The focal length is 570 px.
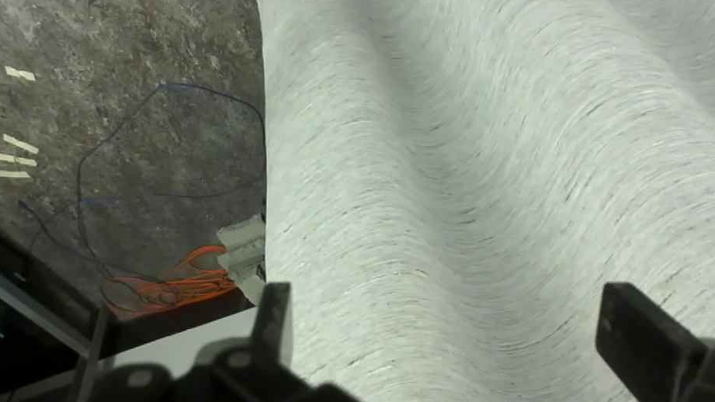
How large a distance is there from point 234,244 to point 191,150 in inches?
18.79

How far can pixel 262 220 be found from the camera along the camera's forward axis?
2194 mm

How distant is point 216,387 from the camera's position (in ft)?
0.355

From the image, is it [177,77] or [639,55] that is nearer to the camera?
[639,55]

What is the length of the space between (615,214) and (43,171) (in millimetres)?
1937

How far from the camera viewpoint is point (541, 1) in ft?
2.096

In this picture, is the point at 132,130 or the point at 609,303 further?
the point at 132,130

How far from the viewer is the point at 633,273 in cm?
41.7

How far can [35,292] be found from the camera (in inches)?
86.66

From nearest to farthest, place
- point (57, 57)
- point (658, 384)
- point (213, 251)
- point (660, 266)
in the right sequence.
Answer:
point (658, 384)
point (660, 266)
point (57, 57)
point (213, 251)

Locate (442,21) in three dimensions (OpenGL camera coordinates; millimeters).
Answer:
(105, 224, -728)

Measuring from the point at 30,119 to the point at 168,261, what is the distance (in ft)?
2.566

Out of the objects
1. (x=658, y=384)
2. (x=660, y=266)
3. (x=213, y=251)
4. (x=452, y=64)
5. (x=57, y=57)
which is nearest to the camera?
(x=658, y=384)

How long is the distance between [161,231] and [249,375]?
7.211ft

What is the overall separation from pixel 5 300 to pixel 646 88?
2.207m

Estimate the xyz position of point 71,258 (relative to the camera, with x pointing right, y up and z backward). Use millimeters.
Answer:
(-1146, -232, -2228)

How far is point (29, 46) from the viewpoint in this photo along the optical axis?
5.271 ft

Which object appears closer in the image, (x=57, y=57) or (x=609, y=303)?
(x=609, y=303)

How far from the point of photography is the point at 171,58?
1681mm

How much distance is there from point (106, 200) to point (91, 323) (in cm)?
74.6

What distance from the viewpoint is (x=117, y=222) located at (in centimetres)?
211.6

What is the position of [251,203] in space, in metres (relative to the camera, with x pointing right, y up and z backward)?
(-0.397, -0.011, -2.123)

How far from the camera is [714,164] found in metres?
0.421
